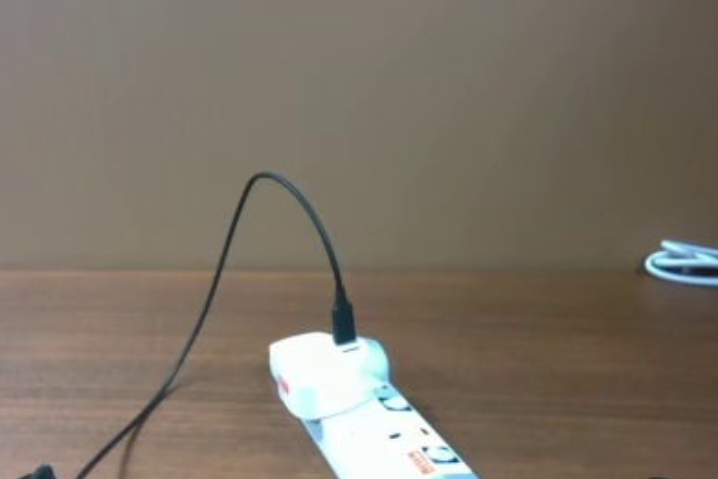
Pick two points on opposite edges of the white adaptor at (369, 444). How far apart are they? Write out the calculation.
Actual span ≈ 6.4 cm
Opposite edges: (333, 469), (415, 413)
Span in pixels = √((415 - 333)² + (469 - 413)²) = 99 px
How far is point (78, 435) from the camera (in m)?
0.40
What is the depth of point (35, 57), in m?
0.56
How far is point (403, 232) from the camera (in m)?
0.64
